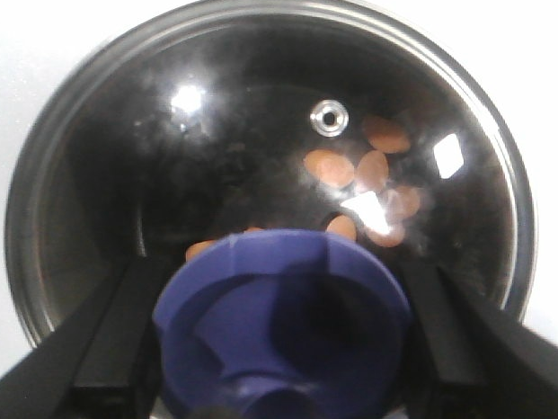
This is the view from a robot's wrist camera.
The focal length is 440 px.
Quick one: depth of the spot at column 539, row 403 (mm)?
69 mm
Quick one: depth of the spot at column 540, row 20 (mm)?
223 mm
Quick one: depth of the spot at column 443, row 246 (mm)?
198 mm
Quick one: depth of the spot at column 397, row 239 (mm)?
231 mm
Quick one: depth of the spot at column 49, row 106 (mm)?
132 mm
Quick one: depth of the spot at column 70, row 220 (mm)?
161 mm
